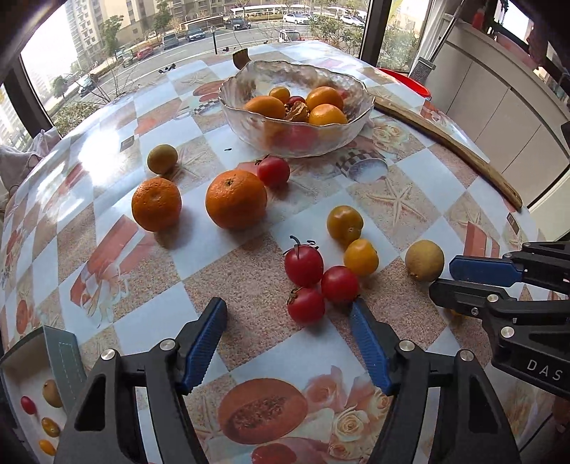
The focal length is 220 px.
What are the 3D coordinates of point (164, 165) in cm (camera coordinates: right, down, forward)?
(-10.2, -6.5, 15.3)

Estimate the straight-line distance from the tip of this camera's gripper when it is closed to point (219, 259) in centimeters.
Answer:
4.9

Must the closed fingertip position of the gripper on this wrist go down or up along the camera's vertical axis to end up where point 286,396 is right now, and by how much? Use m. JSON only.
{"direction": "down", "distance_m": 0.050}

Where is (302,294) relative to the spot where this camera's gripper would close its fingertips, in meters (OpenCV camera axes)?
(0.008, -0.009, -0.020)

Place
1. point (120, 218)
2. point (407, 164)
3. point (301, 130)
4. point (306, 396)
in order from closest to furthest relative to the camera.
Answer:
point (306, 396) → point (301, 130) → point (120, 218) → point (407, 164)

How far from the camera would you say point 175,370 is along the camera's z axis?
6.3 centimetres

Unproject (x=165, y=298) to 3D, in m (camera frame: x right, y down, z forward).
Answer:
(-0.078, 0.035, 0.122)

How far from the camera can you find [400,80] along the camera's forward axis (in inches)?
34.22

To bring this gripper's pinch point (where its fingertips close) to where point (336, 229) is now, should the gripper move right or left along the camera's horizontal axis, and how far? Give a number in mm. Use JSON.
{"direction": "right", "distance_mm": 30}

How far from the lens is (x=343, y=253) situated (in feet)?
0.453

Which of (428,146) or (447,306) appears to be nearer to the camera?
(447,306)

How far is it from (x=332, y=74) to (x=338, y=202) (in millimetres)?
140

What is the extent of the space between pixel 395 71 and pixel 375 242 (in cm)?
184.9

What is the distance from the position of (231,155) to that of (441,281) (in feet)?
0.608

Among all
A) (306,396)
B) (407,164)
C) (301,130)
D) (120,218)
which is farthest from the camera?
(407,164)

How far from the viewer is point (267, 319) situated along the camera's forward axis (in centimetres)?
12.0

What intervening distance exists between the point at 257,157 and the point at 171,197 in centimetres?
7.9

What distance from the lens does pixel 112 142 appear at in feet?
0.623

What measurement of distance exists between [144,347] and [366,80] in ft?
1.323

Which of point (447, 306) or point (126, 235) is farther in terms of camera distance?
point (126, 235)

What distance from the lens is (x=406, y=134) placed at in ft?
0.645

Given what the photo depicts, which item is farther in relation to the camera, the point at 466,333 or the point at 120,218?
the point at 120,218

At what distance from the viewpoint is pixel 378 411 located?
9.6 cm

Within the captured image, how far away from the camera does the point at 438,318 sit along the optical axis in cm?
11.9

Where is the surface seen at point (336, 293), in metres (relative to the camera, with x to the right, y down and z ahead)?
(0.026, 0.026, 0.112)

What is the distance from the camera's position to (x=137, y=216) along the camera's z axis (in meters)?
0.119

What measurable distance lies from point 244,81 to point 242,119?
3.36 inches
